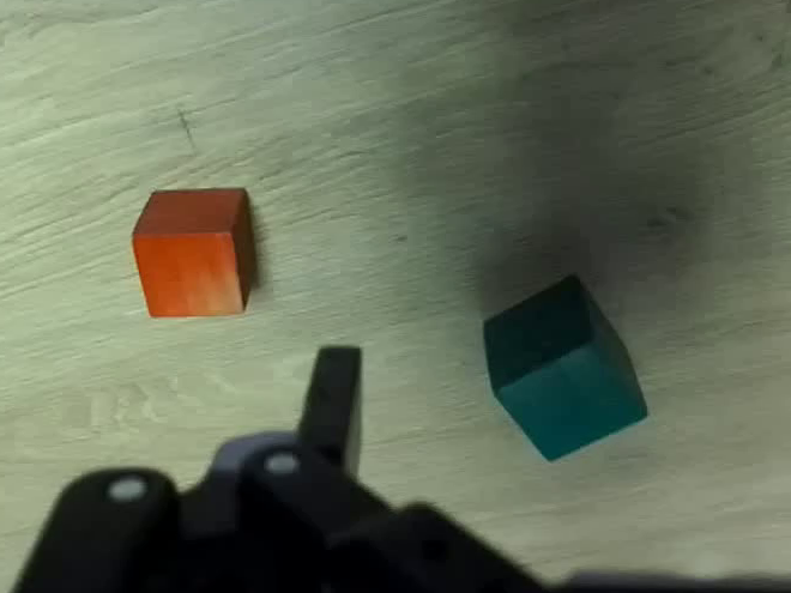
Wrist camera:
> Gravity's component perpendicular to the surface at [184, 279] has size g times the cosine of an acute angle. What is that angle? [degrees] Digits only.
2
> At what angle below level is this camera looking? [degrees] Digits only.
57
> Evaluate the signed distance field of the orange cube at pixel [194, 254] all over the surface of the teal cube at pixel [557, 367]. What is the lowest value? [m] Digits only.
0.104
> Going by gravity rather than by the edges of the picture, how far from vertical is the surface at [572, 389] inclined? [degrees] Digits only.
84
